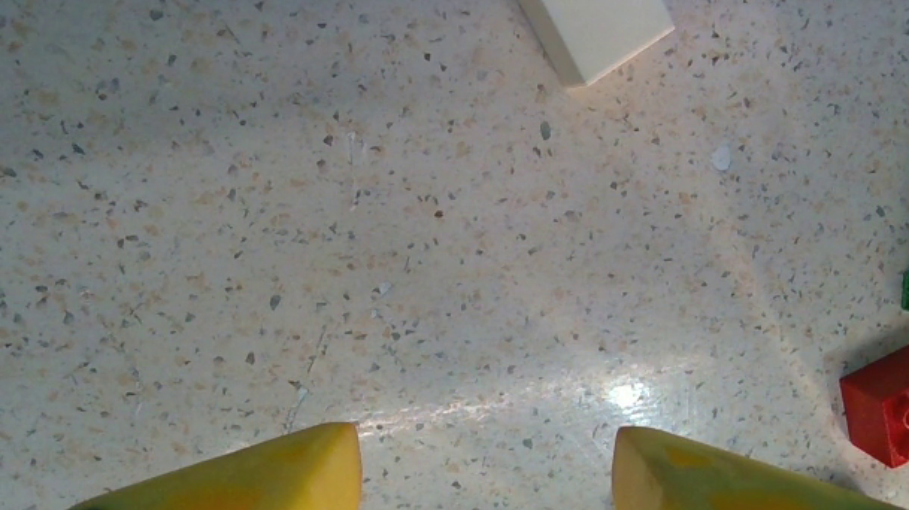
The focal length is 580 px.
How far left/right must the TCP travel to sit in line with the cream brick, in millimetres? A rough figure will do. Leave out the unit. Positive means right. +27
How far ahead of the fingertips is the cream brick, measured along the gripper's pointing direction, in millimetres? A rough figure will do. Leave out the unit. 102
